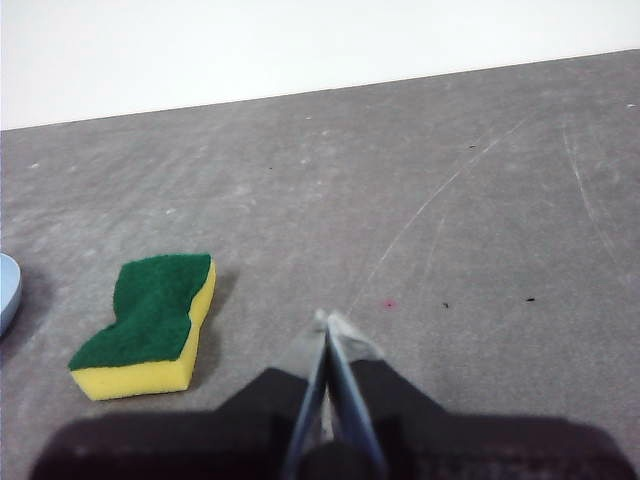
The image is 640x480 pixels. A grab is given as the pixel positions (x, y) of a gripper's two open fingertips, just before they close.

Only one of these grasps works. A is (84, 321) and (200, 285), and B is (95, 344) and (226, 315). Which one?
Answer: B

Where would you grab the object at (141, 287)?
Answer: [[108, 317], [225, 305]]

